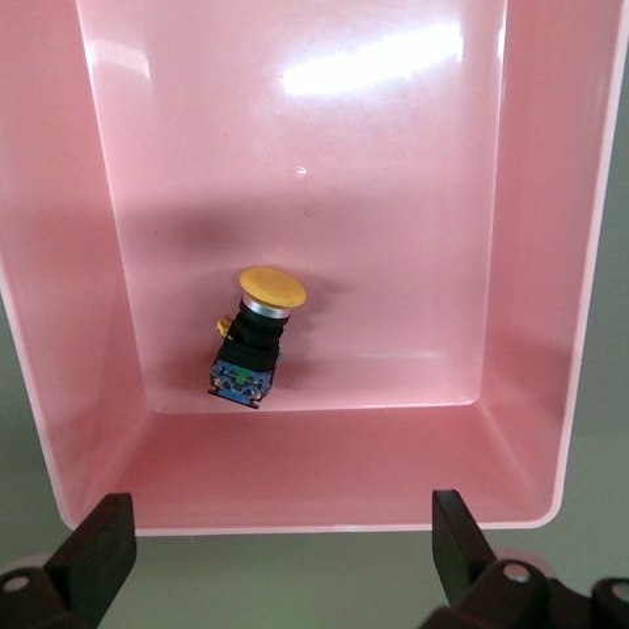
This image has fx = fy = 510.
Side of the pink bin at pixel <402, 153> with respect to the end effector: left or right?
[1] right [2] left
1
Project the fingertip-to-pink bin at pixel <402, 153> vector onto the approach axis: how long is it?
[1] 61 millimetres [2] 130 millimetres
2
I'm the arm. In my wrist camera, how far is the pink bin at pixel <402, 153> above or below where I'm pointing?
[1] up by 135 millimetres [2] down by 135 millimetres
1
